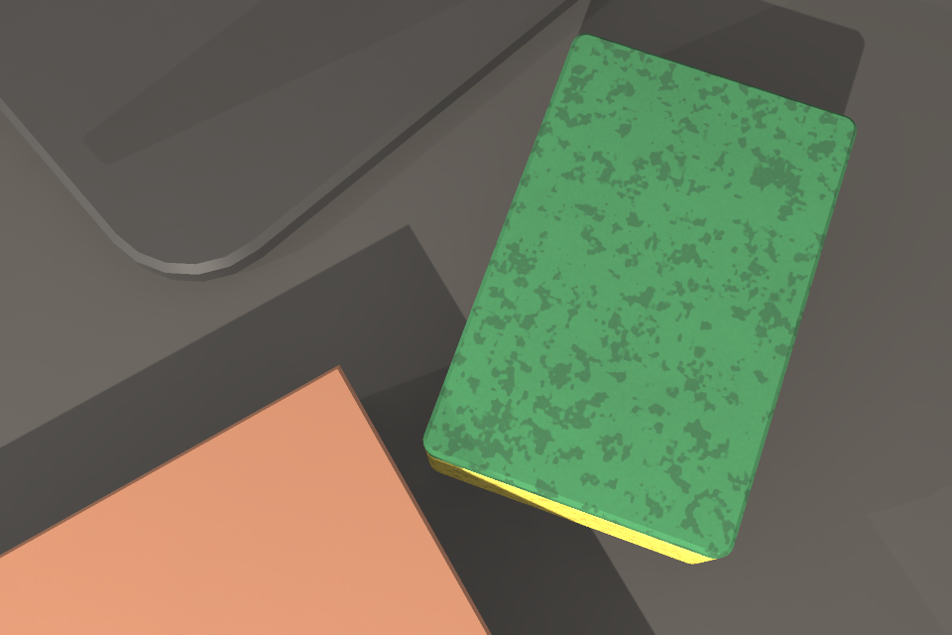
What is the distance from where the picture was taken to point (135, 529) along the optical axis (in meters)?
0.23

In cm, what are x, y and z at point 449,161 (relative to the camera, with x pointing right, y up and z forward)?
(-0.7, 4.1, 28.8)

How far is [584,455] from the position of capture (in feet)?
0.77

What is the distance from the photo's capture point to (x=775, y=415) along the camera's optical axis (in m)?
0.27

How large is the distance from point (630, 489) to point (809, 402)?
6.4 cm

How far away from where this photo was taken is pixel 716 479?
0.23 metres

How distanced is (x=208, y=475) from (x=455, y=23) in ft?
0.44

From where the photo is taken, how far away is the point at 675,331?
243 millimetres

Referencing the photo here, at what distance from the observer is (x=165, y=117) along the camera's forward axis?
280 mm

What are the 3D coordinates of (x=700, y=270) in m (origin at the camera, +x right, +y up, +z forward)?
(0.050, 0.010, 0.246)

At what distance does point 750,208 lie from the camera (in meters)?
0.25

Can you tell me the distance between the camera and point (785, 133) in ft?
0.83

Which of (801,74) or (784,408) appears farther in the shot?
(801,74)

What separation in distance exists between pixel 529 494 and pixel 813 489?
0.240 feet

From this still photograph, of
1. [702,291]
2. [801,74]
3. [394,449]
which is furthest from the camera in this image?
[801,74]

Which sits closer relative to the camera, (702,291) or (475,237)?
(702,291)
